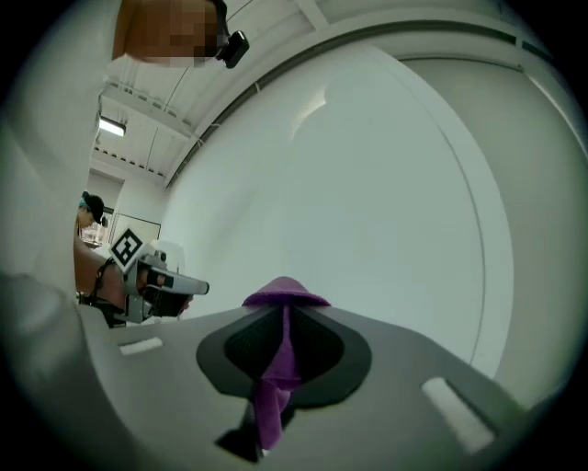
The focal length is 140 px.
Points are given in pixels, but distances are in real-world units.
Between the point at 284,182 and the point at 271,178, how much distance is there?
0.081 metres

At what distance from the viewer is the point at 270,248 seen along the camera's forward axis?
0.455 m

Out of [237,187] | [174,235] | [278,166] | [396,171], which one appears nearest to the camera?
[396,171]

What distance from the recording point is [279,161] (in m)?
0.528

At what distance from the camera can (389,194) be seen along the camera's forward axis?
0.291 metres

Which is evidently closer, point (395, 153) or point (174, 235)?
point (395, 153)

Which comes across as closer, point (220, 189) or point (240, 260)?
point (240, 260)

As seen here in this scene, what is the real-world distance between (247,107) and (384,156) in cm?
136.3

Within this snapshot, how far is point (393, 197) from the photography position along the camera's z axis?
0.284 m

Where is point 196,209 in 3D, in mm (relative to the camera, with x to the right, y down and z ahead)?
(-799, -190, 986)

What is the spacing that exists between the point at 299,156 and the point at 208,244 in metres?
0.670

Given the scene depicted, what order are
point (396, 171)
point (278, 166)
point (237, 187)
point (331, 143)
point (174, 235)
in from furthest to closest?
point (174, 235) → point (237, 187) → point (278, 166) → point (331, 143) → point (396, 171)

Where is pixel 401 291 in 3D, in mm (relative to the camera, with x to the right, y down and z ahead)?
(229, 125, 239)

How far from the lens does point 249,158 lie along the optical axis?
673 millimetres

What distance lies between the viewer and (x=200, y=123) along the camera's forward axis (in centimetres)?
124.1

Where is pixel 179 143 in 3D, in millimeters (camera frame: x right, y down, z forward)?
(-1825, -1413, 1605)

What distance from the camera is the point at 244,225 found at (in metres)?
0.559

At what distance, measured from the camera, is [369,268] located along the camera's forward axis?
0.287 m

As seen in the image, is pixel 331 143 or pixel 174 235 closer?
pixel 331 143

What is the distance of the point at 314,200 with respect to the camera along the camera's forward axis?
403mm

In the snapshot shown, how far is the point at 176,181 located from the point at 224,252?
8.902ft

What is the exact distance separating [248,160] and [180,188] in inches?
70.28

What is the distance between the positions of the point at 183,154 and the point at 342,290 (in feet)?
9.011
